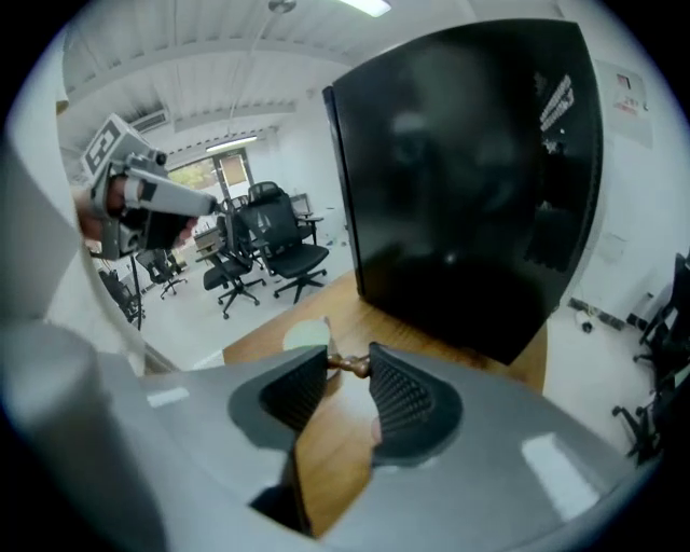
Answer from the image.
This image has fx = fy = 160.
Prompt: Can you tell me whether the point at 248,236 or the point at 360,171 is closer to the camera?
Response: point at 360,171

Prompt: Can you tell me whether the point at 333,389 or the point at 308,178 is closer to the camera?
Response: point at 333,389

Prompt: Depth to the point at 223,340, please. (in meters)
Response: 1.28

